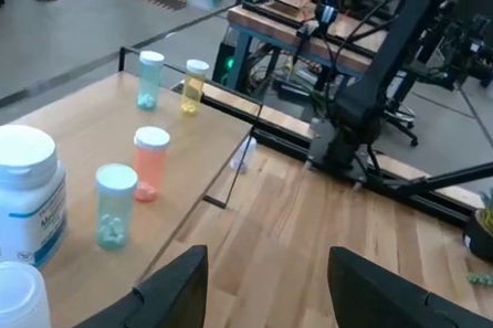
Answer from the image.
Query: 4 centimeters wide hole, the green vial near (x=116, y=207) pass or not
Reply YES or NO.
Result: YES
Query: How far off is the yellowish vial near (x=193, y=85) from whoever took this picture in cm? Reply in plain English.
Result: The yellowish vial near (x=193, y=85) sits about 42.9 centimeters away.
